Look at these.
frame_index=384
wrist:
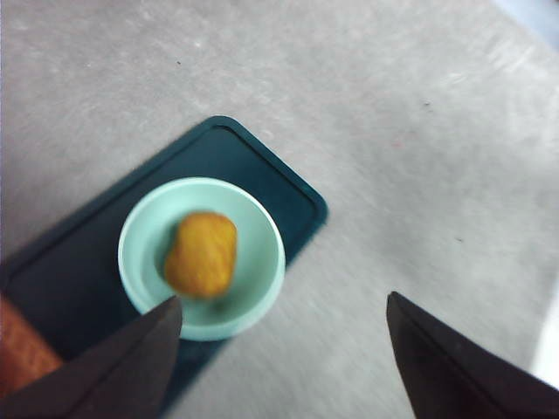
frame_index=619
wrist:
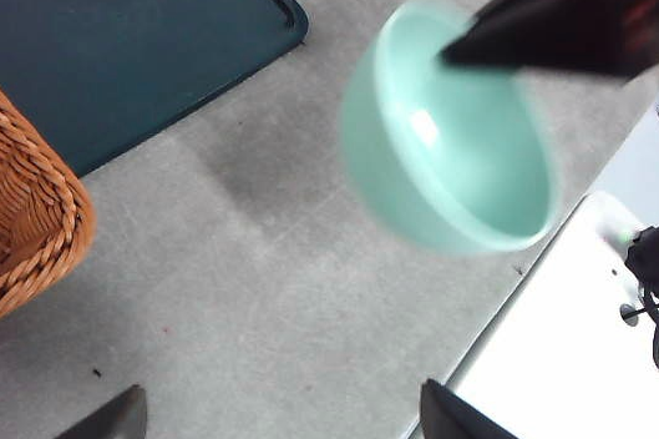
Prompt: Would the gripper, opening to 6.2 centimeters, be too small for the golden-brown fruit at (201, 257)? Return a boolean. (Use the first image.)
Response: False

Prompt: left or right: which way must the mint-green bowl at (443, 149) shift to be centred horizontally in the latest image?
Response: Left.

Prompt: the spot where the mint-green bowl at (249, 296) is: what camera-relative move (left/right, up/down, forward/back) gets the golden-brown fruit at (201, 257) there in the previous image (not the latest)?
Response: Right by 3.5 centimeters, down by 3.2 centimeters, forward by 1.4 centimeters.

